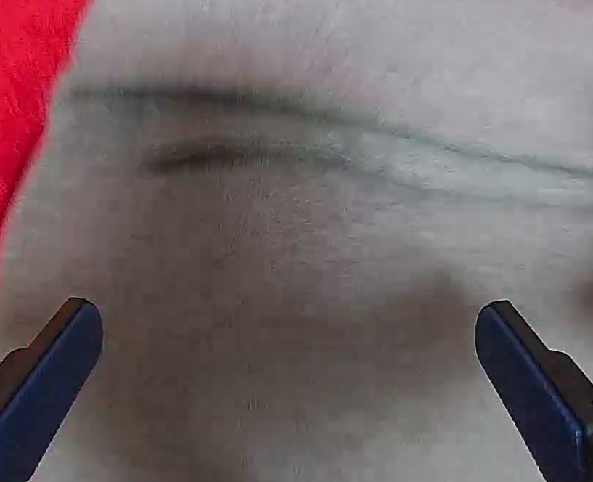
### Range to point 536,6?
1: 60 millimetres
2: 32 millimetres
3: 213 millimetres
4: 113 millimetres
3

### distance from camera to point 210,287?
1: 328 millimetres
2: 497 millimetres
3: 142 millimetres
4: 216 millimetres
3

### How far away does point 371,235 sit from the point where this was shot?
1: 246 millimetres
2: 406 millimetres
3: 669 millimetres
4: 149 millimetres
4

